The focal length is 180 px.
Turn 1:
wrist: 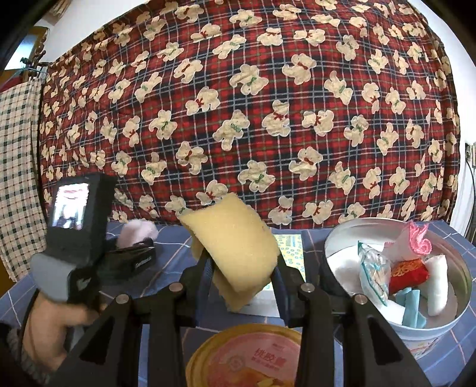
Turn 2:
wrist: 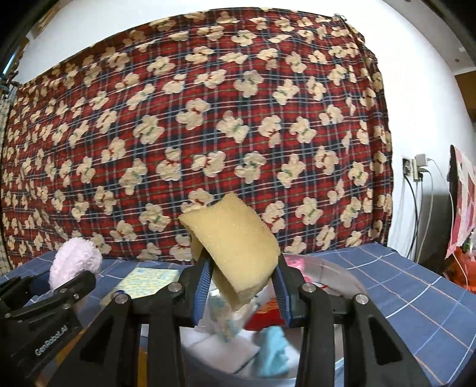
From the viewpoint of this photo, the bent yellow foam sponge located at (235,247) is 101mm away.
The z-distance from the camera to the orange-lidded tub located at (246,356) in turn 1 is 102mm.
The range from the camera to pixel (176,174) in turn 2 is 391mm.
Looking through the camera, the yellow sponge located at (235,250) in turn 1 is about 99mm away.
